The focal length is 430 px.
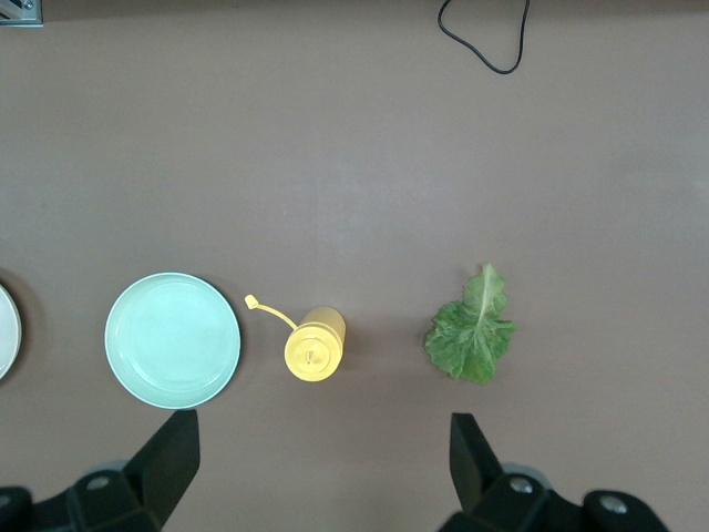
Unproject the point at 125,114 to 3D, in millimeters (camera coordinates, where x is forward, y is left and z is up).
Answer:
(626, 341, 226)

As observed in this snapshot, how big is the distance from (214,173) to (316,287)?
22.4 centimetres

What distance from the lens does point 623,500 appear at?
96 millimetres

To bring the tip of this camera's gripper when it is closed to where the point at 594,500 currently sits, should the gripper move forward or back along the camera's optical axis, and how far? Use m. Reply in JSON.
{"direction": "back", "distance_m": 0.065}

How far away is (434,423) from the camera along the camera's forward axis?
0.635m

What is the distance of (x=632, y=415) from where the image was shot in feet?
2.049

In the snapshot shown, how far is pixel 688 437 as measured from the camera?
62.3 cm

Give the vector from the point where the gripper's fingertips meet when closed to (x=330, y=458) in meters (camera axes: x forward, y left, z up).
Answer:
(0.477, 0.029, -0.226)

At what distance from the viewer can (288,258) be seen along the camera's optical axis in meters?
0.628

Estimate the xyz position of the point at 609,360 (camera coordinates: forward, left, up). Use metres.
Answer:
(0.622, -0.369, -0.136)

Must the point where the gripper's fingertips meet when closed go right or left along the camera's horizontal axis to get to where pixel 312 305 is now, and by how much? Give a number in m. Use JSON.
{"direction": "left", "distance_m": 0.054}

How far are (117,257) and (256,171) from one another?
24.5cm

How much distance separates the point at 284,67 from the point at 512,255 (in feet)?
1.403

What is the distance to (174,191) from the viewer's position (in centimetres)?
62.9

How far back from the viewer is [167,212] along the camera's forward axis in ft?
2.069

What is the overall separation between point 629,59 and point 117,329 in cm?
83.0

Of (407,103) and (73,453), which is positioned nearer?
(407,103)

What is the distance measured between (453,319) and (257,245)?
304mm

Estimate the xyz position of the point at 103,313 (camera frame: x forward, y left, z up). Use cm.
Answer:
(64.1, 38.2, -6.8)

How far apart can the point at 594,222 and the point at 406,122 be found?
307mm

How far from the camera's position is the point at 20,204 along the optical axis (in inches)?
25.05

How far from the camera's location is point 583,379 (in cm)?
62.5

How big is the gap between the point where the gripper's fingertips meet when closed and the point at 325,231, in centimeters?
47.6
